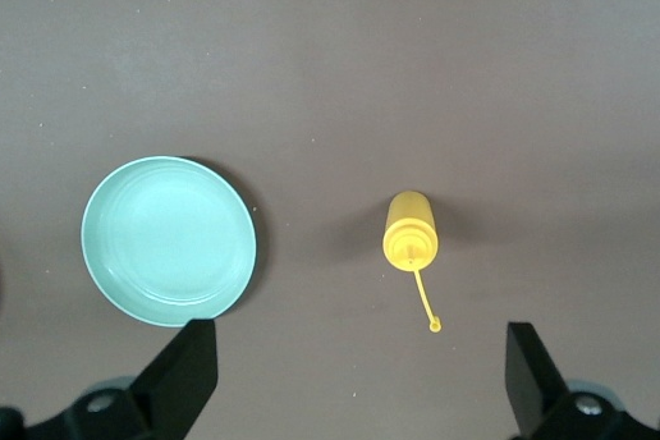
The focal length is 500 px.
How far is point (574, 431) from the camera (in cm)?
9.6
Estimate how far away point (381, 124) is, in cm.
55.5
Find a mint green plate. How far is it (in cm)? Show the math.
Pixel: (169, 237)
Endpoints: (85, 260), (251, 220)
Size in pixels = √((251 − 85)² + (260 − 220)²) = 171 px
Actual size ≈ 19.7 cm
Depth = focal length × actual size / size in pixels = 500 × 19.7 / 171 = 57.6 cm
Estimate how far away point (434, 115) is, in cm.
55.3
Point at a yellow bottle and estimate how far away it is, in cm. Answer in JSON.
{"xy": [411, 237], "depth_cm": 41.7}
